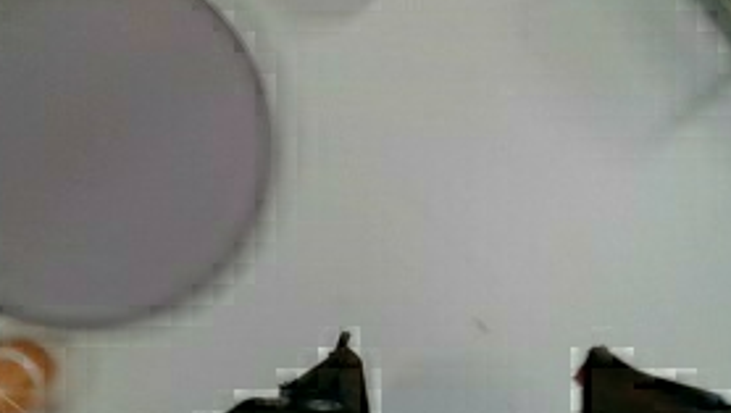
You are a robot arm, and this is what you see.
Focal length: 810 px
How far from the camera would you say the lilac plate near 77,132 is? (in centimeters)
Approx. 53.0 centimeters

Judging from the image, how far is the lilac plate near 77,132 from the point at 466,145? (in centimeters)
Approx. 26.1 centimeters

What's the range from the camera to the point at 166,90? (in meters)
Approx. 0.544 meters

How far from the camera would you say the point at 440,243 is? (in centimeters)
Approx. 55.3 centimeters

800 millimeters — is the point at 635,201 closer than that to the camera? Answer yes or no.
Yes

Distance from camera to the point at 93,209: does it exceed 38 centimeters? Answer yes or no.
Yes

